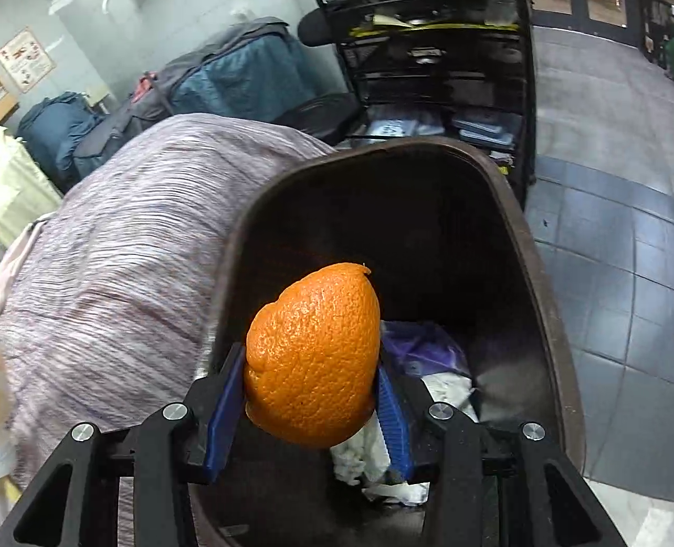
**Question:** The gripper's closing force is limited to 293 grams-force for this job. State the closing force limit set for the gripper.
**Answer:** 293 grams-force

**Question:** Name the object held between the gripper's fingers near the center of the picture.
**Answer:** An orange fruit or its peel

**Question:** Which has the lower depth value, point 463,17 or the dark brown trash bin at 554,352?
**Answer:** dark brown trash bin at 554,352

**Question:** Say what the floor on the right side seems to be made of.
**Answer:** Gray tiles

**Question:** what is distance of point 71,123 to the camera
Answer in inches. Leave out the unit.
**Answer:** 62.7

**Question:** Which object lies further away from the lens, point 111,73 or the purple wrapper at 418,346?
**Answer:** point 111,73

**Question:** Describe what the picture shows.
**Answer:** A gripper with blue pads holds an orange fruit or peel over an open dark bin with crumpled white and purple material inside, next to someone or something covered in striped gray fabric.

**Question:** Taking depth into account, what's the distance between the dark brown trash bin at 554,352 and the purple wrapper at 418,346? Answer in inches. Leave out the unit.
**Answer:** 11.1

